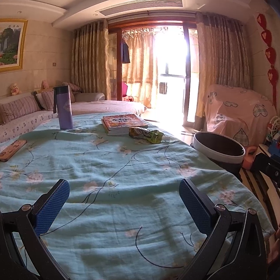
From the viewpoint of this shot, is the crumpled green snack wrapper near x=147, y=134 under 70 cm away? yes
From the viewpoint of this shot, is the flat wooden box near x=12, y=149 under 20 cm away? no
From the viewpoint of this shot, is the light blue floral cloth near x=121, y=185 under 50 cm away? yes
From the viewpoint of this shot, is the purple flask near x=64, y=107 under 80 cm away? yes
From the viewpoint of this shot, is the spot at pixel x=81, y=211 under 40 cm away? yes
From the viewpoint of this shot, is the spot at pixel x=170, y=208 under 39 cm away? yes
